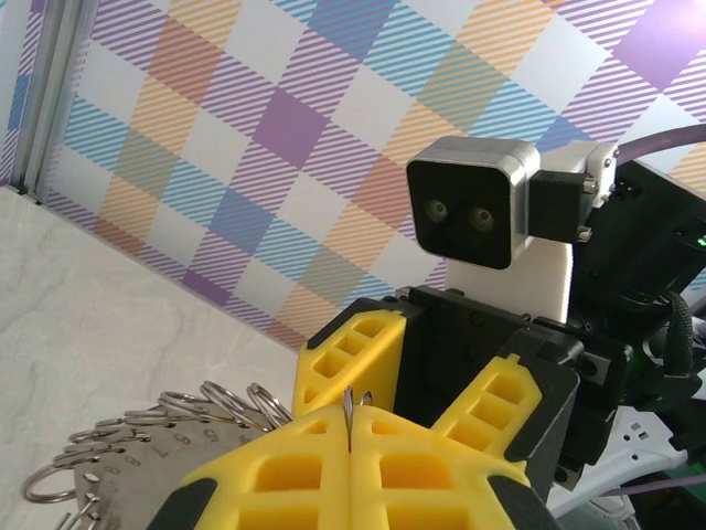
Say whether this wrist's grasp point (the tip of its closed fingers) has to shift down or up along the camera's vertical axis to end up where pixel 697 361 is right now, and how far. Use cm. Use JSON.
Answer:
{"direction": "down", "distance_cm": 2.4}

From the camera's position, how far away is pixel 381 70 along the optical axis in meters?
0.588

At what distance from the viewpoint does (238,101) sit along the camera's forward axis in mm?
631

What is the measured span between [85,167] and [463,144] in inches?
29.03

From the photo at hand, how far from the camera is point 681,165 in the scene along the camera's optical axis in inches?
23.46

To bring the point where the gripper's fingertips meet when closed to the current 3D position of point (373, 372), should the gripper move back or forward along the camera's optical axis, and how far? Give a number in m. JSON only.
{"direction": "forward", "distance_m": 0.060}

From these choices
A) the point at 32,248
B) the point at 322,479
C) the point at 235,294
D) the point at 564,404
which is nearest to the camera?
the point at 322,479

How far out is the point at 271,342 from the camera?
715 millimetres

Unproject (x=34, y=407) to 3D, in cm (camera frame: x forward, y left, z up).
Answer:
(44.2, 32.2, -14.6)

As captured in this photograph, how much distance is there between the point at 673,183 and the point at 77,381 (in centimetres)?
56.5

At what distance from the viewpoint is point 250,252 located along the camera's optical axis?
2.421ft

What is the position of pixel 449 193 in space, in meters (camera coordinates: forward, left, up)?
(0.153, -0.036, 0.026)

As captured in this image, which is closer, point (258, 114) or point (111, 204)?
point (258, 114)

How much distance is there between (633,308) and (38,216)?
754 millimetres

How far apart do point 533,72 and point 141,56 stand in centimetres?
54.7

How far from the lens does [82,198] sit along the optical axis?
73.3 cm

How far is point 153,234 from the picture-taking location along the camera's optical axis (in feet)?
2.451

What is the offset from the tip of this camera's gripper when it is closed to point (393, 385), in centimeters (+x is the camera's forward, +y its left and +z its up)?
(7.4, -1.7, -1.1)

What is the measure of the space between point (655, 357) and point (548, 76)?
45.1cm

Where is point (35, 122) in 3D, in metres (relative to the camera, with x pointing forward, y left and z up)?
(0.651, 0.472, 0.219)

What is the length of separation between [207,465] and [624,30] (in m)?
0.676

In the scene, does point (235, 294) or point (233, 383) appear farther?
point (235, 294)

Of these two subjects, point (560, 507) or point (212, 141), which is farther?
point (212, 141)

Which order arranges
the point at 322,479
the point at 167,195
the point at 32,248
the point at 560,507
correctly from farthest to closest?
the point at 167,195 → the point at 32,248 → the point at 560,507 → the point at 322,479

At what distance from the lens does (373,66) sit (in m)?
0.588

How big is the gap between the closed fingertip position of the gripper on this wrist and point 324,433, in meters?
0.015

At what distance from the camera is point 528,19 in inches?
21.26
